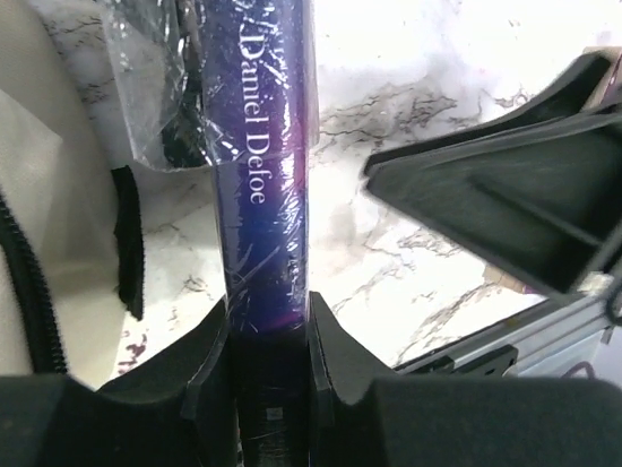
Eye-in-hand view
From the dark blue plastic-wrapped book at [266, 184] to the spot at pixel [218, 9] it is 3.2 centimeters.
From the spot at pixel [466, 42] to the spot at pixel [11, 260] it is 28.4 centimeters.
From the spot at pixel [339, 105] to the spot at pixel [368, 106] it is 2.0 centimeters.
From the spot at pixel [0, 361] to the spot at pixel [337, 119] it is 20.6 centimeters.
